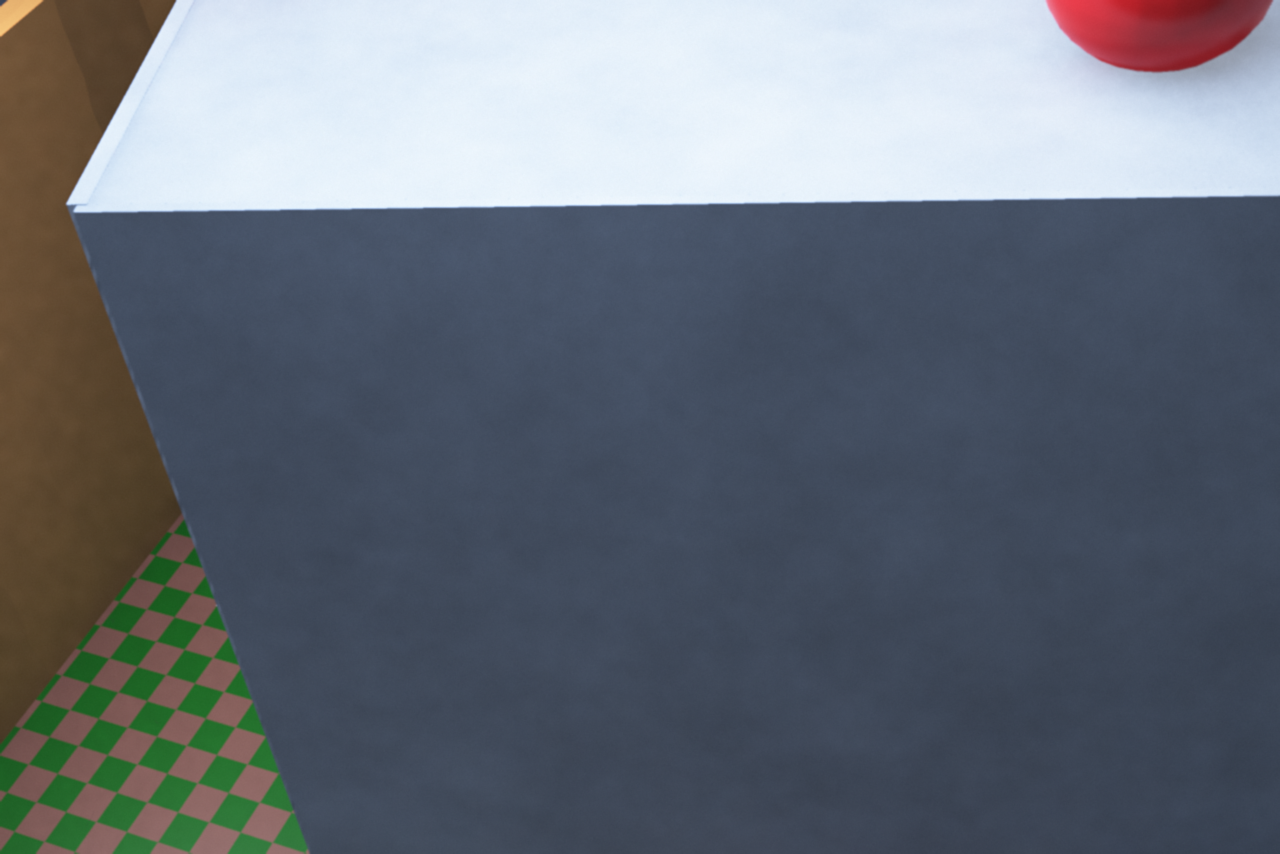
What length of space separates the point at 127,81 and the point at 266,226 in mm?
553

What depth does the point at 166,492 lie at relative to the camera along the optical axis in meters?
1.173

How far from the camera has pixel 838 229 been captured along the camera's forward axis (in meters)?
0.531

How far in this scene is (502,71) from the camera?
0.592 metres

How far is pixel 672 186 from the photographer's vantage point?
53.6 cm

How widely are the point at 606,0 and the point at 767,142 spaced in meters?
0.107

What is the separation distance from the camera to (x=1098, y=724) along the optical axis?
68.2 cm

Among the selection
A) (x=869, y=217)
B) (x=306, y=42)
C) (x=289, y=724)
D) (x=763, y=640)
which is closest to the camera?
(x=869, y=217)

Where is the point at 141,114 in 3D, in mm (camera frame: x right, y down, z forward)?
(-167, -105, 591)

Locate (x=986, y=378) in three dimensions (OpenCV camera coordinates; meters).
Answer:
(0.111, -0.016, 0.566)

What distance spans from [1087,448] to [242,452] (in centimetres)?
29.0

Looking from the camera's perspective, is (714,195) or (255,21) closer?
(714,195)

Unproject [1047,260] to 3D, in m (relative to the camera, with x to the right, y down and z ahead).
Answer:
(0.123, -0.050, 0.532)

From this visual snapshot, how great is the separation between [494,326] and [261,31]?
149 millimetres

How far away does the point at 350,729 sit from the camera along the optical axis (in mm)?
728

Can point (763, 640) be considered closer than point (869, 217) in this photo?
No

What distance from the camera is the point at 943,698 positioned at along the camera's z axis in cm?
68.0

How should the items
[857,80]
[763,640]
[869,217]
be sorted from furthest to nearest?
[763,640]
[857,80]
[869,217]

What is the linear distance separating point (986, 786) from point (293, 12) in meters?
0.404

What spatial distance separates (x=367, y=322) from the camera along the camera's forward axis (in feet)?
1.880

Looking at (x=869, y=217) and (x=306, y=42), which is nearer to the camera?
(x=869, y=217)

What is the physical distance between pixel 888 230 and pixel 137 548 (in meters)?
0.757

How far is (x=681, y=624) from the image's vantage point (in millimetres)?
663
